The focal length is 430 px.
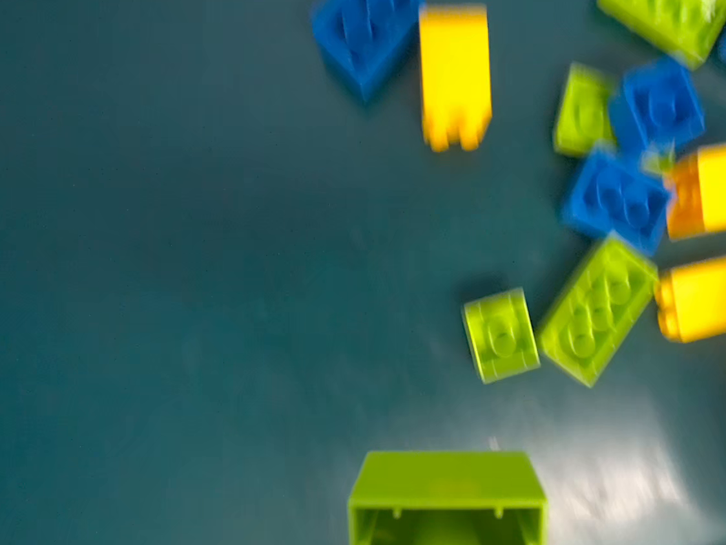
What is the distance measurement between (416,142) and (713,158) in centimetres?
15.0

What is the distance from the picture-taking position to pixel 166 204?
0.847 ft

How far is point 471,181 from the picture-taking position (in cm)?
23.9

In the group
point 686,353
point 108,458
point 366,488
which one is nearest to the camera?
point 366,488

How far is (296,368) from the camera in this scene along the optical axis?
0.805ft

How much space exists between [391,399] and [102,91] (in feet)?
0.69

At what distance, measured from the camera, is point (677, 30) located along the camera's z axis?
0.22 m

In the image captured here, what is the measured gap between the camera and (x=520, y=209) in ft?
0.77

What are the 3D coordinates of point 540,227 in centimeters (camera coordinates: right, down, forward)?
(10.0, -2.2, 23.3)

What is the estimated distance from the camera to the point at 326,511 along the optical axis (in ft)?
0.79

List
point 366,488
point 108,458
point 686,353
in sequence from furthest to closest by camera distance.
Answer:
point 108,458 → point 686,353 → point 366,488

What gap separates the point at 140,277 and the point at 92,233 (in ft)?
0.10

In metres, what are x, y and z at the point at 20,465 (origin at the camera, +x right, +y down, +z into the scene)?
(-0.180, 0.099, 0.261)

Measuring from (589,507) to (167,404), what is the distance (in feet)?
0.80

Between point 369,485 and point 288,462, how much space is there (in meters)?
0.19

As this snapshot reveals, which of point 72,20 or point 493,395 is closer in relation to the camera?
point 493,395

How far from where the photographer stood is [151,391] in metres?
0.25

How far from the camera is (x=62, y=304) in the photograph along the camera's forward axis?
0.26 metres

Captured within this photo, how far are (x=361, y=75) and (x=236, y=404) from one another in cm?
17.2

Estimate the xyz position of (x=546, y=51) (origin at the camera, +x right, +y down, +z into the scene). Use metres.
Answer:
(0.101, -0.110, 0.239)

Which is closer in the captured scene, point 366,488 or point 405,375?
point 366,488

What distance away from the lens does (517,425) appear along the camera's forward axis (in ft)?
0.75

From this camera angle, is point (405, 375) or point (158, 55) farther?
point (158, 55)
